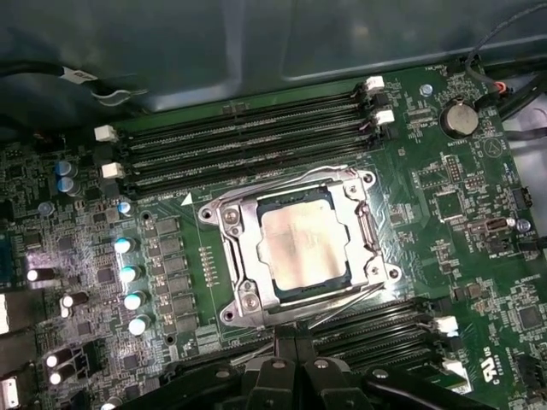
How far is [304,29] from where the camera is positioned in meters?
0.153

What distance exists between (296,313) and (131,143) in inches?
5.03

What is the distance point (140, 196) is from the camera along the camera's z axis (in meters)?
0.181

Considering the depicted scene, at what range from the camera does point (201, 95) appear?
0.191 meters

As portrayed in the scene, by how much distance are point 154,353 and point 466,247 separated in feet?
0.602

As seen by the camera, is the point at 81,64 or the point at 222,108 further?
the point at 222,108

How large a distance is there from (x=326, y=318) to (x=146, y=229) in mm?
107

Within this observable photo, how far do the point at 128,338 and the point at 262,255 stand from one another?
0.266 ft

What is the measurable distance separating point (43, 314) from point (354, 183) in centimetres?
17.7

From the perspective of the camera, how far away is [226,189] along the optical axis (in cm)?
18.9

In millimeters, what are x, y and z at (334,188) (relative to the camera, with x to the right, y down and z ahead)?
(35, -11, 189)

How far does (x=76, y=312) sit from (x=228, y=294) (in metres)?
0.078

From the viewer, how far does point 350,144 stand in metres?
0.195

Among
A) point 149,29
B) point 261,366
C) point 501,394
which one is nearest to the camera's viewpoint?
point 261,366

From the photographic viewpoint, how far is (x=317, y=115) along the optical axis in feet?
0.643

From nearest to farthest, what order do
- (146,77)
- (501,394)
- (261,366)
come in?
(261,366)
(146,77)
(501,394)

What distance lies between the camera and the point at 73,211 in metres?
0.180

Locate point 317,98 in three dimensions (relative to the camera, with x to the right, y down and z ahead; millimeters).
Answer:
(27, -64, 197)

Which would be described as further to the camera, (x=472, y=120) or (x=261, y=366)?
(x=472, y=120)

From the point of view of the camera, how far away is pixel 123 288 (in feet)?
0.579

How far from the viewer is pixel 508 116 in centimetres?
22.4

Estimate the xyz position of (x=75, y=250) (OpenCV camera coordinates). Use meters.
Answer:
(-0.103, 0.022, 0.177)

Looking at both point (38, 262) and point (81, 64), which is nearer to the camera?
point (81, 64)
